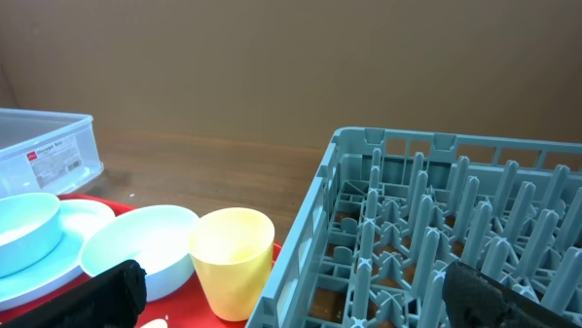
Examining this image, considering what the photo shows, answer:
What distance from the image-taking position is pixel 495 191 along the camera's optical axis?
0.399 m

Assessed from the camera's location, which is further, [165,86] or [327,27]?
[165,86]

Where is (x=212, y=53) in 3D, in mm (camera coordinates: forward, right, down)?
(639, -159, -225)

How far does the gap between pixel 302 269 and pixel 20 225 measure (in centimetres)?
40.2

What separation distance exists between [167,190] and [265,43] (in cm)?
32.3

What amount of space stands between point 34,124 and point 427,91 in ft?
2.414

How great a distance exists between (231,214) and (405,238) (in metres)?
0.210

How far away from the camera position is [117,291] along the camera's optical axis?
0.081 metres

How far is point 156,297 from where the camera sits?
31.2 centimetres

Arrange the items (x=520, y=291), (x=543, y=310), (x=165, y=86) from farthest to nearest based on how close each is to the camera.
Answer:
(x=165, y=86)
(x=520, y=291)
(x=543, y=310)

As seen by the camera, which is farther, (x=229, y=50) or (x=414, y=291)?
(x=229, y=50)

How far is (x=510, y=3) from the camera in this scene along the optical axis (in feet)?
1.514

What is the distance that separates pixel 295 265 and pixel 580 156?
0.414 m

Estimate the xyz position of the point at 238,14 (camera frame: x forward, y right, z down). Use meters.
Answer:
(0.589, -0.098, -0.282)

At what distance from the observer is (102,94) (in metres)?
0.771

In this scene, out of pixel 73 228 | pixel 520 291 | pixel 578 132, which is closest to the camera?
pixel 520 291

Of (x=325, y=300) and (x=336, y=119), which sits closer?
(x=325, y=300)

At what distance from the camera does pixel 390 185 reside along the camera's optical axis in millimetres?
447

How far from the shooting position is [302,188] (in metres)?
0.517

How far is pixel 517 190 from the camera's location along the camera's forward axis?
0.387 metres

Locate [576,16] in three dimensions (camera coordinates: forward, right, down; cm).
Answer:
(44.7, 41.3, -21.4)

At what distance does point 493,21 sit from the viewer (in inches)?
18.80

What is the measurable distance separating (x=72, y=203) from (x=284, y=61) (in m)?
0.420
